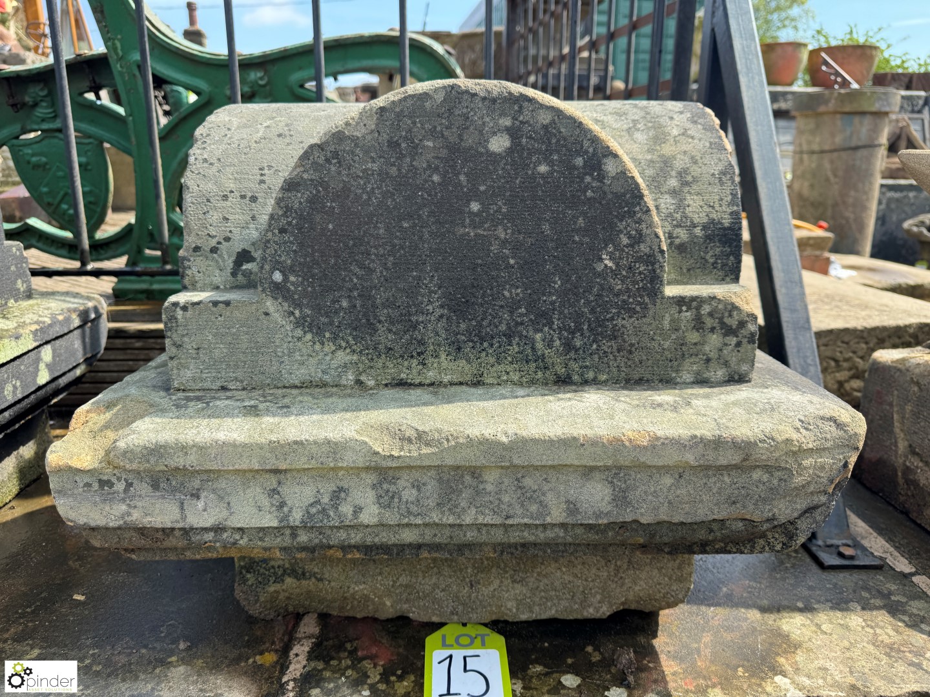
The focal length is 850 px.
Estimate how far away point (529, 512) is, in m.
0.658
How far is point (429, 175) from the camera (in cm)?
70.8
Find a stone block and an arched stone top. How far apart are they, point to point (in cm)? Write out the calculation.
Stone block: at (460, 365), depth ~ 73.0 cm
Arched stone top: at (465, 233), depth ~ 71.3 cm
Gap in the image plane ~ 11.1 cm
Depth gap = 73.0 - 71.3 = 1.7 cm
Distance = sqrt(gap in the image plane**2 + depth gap**2) = sqrt(11.1**2 + 1.7**2) = 11.2 cm
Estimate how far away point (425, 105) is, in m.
0.698
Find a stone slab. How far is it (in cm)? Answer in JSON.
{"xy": [460, 461], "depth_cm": 64.3}
